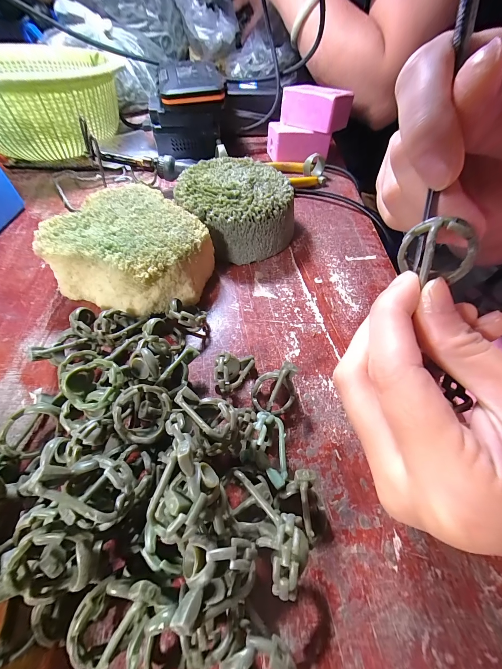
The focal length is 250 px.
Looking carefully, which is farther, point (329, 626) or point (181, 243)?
point (181, 243)

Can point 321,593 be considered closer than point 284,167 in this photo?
Yes

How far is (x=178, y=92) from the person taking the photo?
0.878ft

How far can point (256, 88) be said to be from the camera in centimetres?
34.4

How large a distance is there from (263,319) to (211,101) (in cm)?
26.1

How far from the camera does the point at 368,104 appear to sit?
0.341 meters

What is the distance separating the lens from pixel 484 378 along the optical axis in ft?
0.274

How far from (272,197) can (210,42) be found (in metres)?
0.451

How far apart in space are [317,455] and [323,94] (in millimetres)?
359

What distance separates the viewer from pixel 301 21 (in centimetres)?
32.3

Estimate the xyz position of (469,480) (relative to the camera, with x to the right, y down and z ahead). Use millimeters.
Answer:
(56, 38, 66)

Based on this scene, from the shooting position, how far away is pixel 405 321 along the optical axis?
8.4cm

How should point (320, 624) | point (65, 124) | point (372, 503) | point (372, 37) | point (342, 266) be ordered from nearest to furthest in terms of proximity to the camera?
point (320, 624) < point (372, 503) < point (342, 266) < point (65, 124) < point (372, 37)

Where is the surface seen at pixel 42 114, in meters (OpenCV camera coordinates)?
(-0.205, -0.216, 0.249)

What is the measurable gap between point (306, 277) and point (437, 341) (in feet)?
0.460

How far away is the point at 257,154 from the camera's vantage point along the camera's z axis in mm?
345

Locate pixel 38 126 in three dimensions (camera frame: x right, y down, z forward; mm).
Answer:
(-215, -211, 258)

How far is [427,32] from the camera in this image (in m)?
0.306

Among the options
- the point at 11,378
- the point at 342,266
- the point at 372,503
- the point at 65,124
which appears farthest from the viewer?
the point at 65,124

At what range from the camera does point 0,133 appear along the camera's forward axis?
0.258 m

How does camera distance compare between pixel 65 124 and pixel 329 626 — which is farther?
pixel 65 124

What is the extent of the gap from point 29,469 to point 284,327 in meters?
0.165

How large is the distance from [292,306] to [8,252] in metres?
0.254
